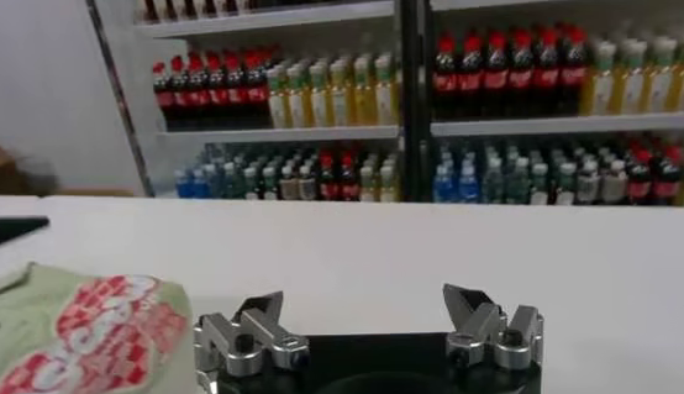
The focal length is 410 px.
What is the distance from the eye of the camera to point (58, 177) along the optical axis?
8.395ft

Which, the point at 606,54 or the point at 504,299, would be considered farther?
the point at 606,54

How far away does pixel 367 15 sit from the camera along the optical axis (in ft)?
4.006

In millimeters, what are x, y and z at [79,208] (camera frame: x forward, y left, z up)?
(723, 457, -20)

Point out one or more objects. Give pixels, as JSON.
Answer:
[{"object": "shirt", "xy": [68, 335]}]

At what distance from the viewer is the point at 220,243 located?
563mm

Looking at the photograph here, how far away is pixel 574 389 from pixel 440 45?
3.516 feet

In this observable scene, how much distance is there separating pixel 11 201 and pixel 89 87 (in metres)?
1.727

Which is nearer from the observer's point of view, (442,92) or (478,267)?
(478,267)

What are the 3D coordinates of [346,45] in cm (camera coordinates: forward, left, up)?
(153.1, -1.7, 56.1)

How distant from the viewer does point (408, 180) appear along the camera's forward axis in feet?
4.202

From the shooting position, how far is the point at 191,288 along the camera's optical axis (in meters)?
0.480

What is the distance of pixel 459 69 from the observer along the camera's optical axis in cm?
121.2

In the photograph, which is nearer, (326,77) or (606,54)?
(606,54)

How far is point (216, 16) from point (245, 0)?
116 millimetres

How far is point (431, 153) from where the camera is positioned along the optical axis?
4.116 feet

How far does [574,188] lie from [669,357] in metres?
1.029

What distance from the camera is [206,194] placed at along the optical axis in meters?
1.565
